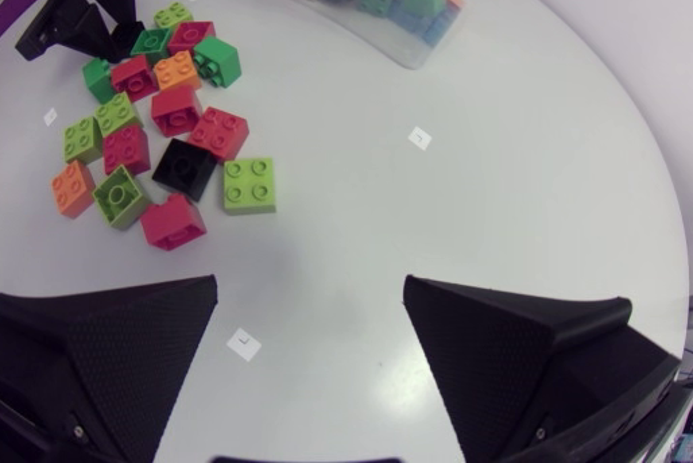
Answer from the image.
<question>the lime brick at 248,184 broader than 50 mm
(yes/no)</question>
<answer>no</answer>
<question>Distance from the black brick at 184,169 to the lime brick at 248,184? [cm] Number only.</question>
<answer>4.6</answer>
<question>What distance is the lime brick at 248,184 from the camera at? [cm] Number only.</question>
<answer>18.6</answer>
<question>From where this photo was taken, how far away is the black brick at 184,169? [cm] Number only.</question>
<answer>18.8</answer>
